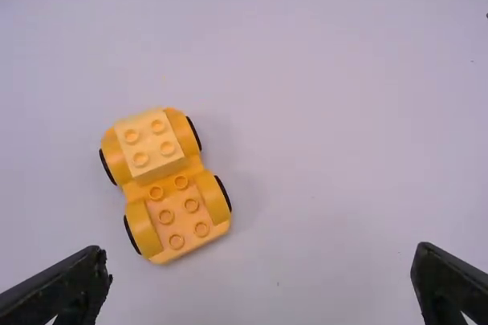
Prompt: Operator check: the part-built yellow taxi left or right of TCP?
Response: left

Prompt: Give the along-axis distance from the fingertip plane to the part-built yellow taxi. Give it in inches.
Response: 3.5 inches

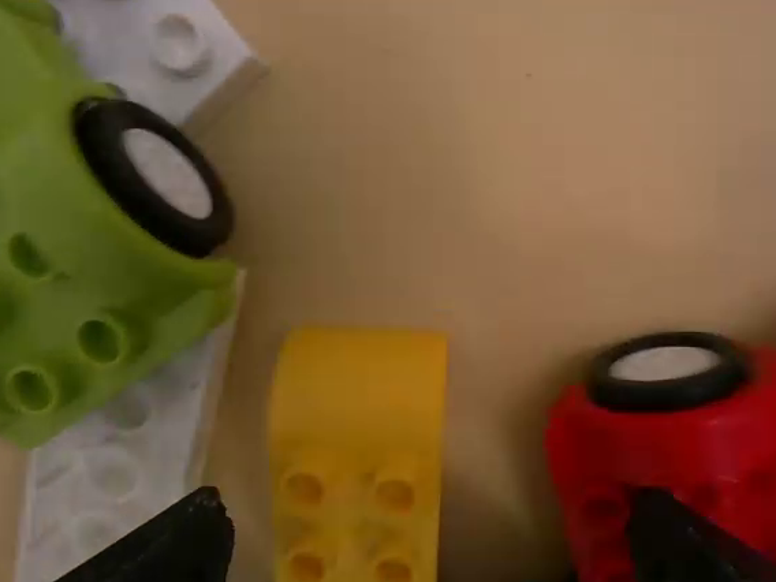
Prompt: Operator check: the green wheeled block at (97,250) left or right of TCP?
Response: left

